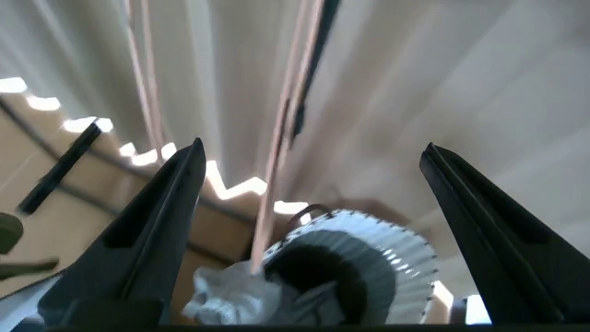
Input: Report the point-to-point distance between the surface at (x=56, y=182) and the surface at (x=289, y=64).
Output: 39.3 in
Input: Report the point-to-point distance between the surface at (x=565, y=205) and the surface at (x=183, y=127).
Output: 37.3 in
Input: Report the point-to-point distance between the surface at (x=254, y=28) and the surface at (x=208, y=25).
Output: 3.2 in
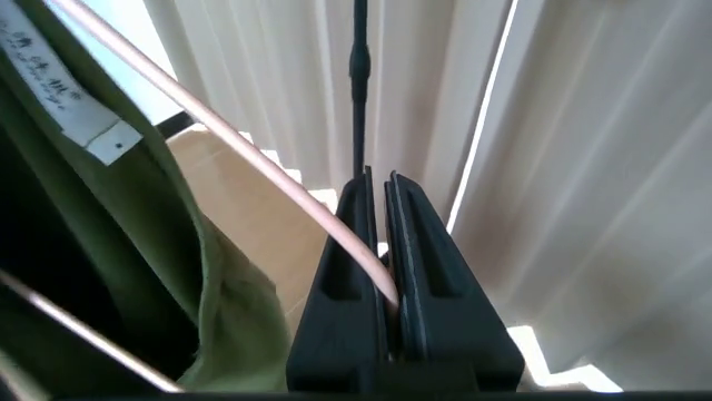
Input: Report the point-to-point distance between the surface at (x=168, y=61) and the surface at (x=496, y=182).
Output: 62.8 in
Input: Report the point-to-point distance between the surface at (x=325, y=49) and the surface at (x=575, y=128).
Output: 22.2 in
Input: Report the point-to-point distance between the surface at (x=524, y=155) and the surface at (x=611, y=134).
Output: 6.2 in
